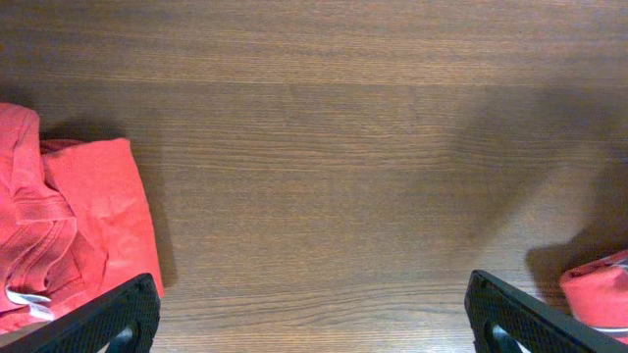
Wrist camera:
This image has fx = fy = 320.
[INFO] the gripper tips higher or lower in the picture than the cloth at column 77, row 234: Lower.
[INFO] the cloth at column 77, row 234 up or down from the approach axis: Down.
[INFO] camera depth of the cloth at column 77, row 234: 31.6 centimetres.
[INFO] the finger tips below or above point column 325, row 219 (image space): Below.
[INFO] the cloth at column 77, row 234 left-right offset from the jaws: 23.8 centimetres left.
